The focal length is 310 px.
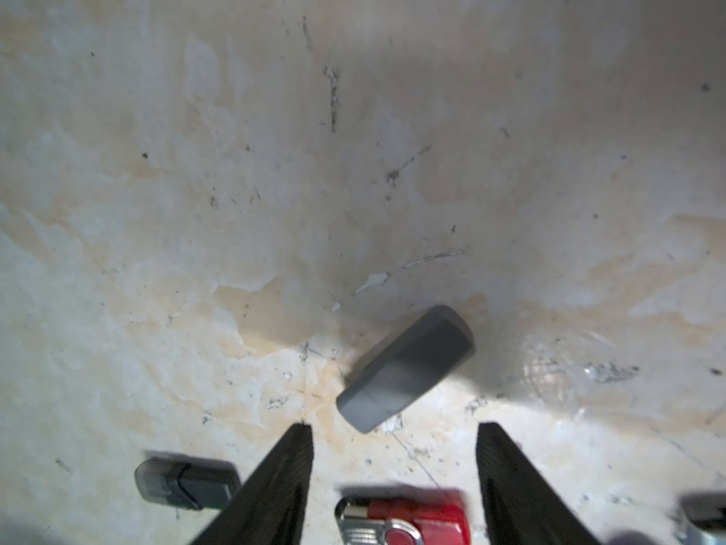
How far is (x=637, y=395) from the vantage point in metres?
0.09

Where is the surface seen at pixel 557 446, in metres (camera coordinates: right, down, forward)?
(0.069, 0.058, 0.105)

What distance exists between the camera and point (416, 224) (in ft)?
0.31

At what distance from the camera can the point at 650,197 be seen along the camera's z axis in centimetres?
7.7

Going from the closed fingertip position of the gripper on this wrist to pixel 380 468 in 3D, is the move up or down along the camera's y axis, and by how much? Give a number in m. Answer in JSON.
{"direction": "down", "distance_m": 0.027}

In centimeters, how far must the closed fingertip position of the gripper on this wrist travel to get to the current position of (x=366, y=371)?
2.5

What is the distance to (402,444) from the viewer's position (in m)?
0.12

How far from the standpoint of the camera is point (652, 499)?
10.2cm

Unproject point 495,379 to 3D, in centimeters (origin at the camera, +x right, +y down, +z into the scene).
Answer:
(4.6, 3.4, 10.4)

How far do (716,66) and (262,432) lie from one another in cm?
18.5

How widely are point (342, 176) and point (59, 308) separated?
0.14 meters

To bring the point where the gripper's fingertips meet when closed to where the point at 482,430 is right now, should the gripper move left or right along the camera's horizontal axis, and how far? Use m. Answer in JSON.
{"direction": "right", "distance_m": 0.029}

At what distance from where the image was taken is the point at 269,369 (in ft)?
0.41

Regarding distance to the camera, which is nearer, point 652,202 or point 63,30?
point 652,202

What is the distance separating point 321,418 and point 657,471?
121 millimetres

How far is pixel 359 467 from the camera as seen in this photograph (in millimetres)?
131

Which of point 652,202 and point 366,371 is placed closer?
point 652,202

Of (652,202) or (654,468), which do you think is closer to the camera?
(652,202)

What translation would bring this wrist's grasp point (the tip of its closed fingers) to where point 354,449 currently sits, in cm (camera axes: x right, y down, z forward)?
(-1.0, 2.0, 3.3)

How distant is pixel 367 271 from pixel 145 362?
0.367ft

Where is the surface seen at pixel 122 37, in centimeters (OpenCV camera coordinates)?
(-7.7, -7.0, 10.2)

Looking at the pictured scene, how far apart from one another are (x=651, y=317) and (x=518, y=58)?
7.9 centimetres

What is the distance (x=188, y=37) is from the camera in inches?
3.80

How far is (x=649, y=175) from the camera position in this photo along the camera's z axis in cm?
7.6

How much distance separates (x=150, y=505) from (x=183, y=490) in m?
0.04
